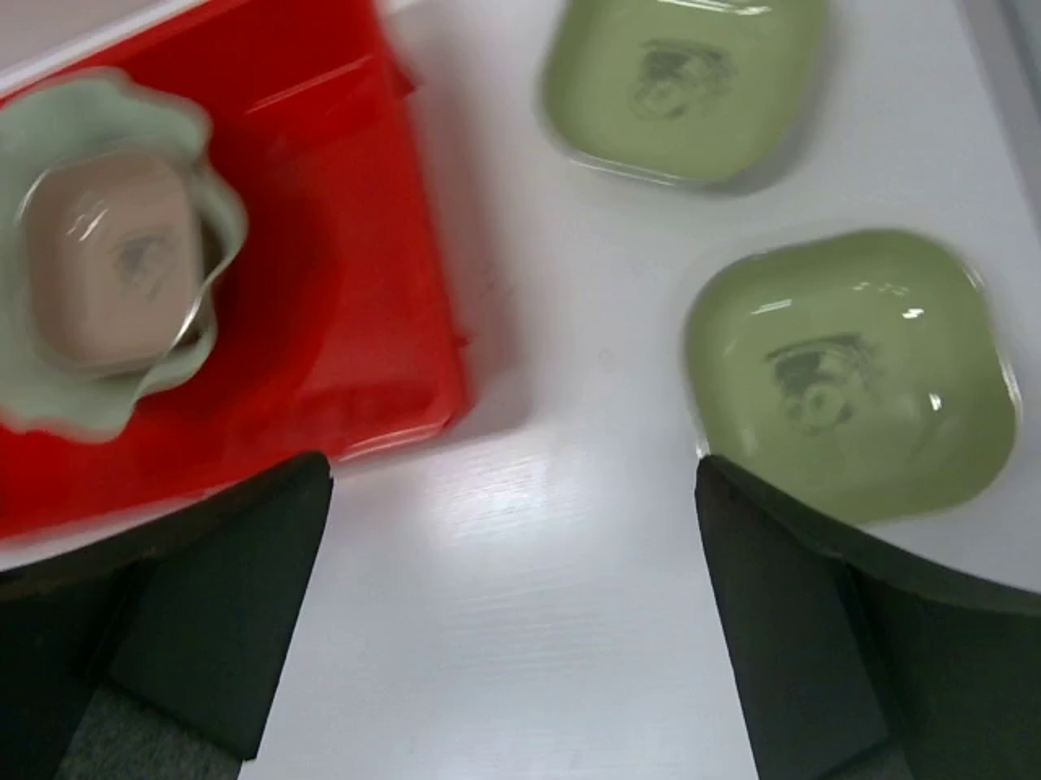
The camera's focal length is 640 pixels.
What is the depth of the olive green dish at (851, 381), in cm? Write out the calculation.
Real size ≈ 14.6 cm
Edge pixels: (823, 241), (879, 518)
Size in pixels = √((879 − 823)² + (518 − 241)²) = 283 px
Distance = focal length × real size ÷ size in pixels = 640 × 14.6 ÷ 283 = 33.0 cm
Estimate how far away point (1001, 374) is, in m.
0.30
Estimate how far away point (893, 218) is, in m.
0.34
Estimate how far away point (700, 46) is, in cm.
37.9
